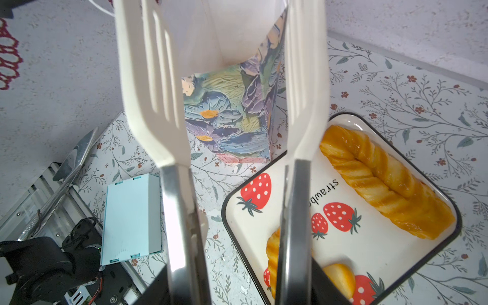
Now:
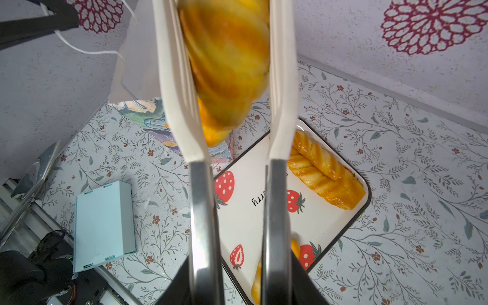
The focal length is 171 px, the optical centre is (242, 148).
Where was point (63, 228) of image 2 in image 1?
[95, 216]
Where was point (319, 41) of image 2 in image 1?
[386, 19]
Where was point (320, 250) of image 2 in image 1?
[382, 286]
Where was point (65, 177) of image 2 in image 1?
[100, 165]
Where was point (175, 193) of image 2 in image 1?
[204, 192]
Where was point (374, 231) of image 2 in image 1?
[464, 273]
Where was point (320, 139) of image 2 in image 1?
[384, 142]
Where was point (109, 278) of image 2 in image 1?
[134, 275]
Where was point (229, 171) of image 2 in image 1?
[266, 173]
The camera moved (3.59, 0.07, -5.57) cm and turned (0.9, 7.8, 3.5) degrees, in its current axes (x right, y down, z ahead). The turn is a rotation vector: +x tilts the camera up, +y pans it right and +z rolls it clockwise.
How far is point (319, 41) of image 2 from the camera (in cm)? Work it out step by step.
Match in image 1: (386, 19)
Lens distortion: small, but non-square pixels can throw off triangulation
Estimated depth ≈ 50.5 cm
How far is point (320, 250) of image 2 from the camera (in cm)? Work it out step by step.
Match in image 1: (382, 286)
Lens distortion: small, but non-square pixels can throw off triangulation
Estimated depth ≈ 35.4 cm
